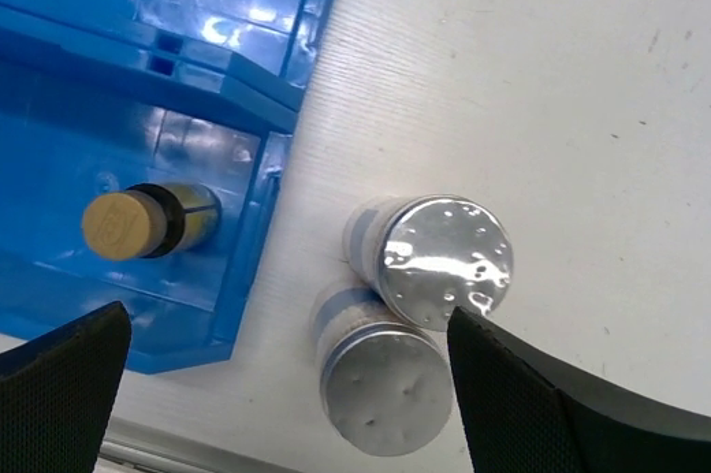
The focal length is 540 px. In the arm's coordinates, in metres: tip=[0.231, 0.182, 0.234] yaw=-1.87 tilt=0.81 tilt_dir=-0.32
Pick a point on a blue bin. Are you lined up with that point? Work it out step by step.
Blue bin: at (15, 18)
Going straight down, the gripper lands at: (293, 258)
Offset right in the picture ~ -0.127 m
Offset up in the picture ~ 0.119 m
Picture right, in the arm's axes = (cos(yaw), sin(yaw)) = (cos(-1.87), sin(-1.87)) = (-0.295, -0.956)
Picture up, in the arm's axes = (-sin(yaw), cos(yaw)) = (0.956, -0.295)
Move = offset right * picture right + offset up * picture up = -0.127 * (-0.295, -0.956) + 0.119 * (0.956, -0.295) = (0.151, 0.086) m
Goal = tip + move = (0.231, 0.182) + (0.151, 0.086) = (0.382, 0.268) m
Distance to move = sqrt(0.151**2 + 0.086**2) = 0.174 m
Lined up (within 0.02 m)? 0.174 >= 0.02, so no
